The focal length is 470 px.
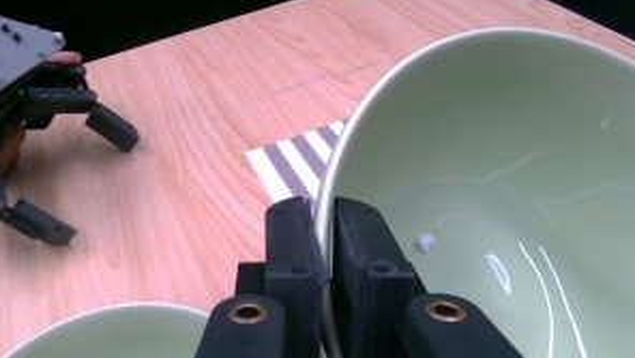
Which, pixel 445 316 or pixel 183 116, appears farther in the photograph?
pixel 183 116

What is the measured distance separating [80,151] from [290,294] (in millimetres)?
351

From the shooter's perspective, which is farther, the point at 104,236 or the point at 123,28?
the point at 123,28

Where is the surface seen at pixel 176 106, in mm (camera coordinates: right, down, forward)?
(-123, -63, 402)

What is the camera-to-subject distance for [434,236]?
170 mm

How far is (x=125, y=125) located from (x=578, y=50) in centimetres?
30.2

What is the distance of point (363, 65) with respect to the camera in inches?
17.01

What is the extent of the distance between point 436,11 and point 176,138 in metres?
0.298

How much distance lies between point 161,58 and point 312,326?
437 mm

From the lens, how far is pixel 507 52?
0.138 meters

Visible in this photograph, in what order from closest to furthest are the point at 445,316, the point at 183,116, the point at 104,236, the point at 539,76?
1. the point at 445,316
2. the point at 539,76
3. the point at 104,236
4. the point at 183,116

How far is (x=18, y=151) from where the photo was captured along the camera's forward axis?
338 mm

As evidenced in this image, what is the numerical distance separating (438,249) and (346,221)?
8.9cm

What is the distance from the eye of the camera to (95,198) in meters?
0.329

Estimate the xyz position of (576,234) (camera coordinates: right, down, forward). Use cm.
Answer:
(9.0, 2.0, 16.9)

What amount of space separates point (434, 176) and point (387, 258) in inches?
3.78

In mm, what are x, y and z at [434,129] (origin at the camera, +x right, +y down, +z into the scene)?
(38, -16, 156)

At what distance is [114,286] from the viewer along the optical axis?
27.5cm

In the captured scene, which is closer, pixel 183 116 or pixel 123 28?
pixel 183 116

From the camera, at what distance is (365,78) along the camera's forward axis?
1.369 feet

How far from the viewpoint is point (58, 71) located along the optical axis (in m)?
0.326

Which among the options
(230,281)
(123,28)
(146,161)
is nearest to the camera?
(230,281)

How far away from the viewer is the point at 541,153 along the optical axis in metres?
0.169
